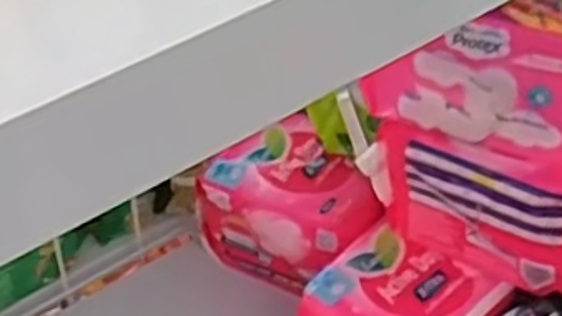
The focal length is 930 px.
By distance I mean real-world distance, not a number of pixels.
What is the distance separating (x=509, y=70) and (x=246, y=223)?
0.219 meters

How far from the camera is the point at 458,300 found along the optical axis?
55.2cm

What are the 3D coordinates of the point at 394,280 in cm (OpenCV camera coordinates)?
(6.8, 7.4, 56.4)

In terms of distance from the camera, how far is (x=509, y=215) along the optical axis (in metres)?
0.517

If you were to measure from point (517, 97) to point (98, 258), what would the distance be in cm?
34.0

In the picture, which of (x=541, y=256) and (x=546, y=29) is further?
(x=541, y=256)

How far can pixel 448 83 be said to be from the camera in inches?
20.15

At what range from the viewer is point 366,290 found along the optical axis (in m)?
0.556

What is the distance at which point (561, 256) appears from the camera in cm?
51.3

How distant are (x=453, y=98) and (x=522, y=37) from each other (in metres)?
0.056

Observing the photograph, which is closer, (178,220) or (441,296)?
(441,296)

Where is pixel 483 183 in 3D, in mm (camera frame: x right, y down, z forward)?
(109, 14, 512)

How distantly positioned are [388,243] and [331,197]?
0.171ft

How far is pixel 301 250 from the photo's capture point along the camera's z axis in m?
0.616

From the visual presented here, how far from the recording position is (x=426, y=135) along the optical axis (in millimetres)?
532

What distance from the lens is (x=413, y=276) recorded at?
22.42 inches

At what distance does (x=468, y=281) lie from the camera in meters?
0.564

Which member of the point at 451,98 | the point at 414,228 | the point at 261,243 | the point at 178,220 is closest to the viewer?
the point at 451,98

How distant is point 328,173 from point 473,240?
116 millimetres

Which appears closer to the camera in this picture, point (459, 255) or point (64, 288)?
point (459, 255)

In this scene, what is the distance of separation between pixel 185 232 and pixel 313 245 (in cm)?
13.4

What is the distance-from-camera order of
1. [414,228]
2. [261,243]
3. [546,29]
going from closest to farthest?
[546,29]
[414,228]
[261,243]

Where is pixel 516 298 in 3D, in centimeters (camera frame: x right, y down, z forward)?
(13.6, 8.2, 54.7)
